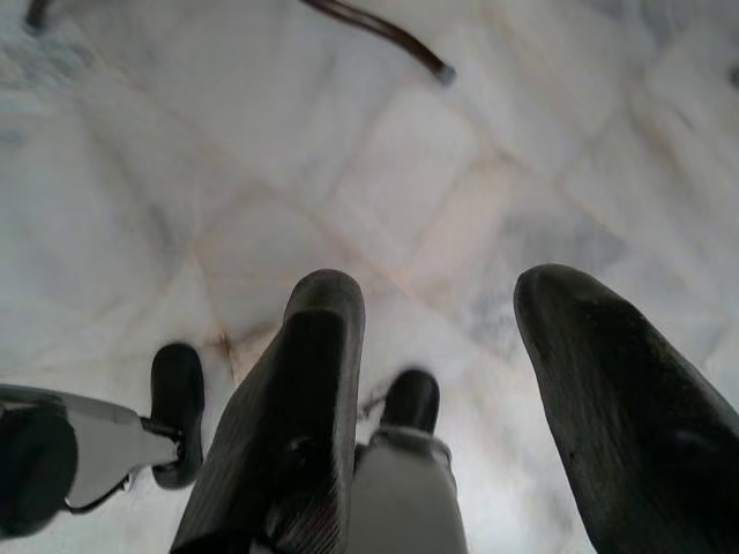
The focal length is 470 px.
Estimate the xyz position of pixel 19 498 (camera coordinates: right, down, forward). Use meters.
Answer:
(-0.224, 0.146, 0.302)

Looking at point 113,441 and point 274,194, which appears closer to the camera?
point 113,441

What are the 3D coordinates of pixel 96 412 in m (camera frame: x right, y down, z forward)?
(-0.231, 0.121, 0.399)

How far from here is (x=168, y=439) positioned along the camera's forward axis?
1.800ft

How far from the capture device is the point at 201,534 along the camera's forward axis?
9.7 cm

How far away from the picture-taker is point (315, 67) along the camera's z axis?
69.5cm

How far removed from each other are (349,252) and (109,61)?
0.47m

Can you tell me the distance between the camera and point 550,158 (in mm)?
678

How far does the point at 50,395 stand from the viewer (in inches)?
14.13

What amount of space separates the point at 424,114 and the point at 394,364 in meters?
0.36

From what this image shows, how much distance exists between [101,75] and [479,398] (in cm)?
74.0

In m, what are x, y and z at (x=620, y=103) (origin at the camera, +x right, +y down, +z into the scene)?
(0.381, -0.252, 0.688)

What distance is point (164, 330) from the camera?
0.67m

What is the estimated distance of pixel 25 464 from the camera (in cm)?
30.6

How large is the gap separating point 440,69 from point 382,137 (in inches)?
4.84

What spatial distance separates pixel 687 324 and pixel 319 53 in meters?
0.67

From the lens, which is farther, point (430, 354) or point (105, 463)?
point (430, 354)

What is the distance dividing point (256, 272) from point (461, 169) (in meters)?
0.33

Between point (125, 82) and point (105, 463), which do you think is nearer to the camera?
point (105, 463)

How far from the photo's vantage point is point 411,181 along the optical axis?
677 millimetres

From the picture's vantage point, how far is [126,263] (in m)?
0.68
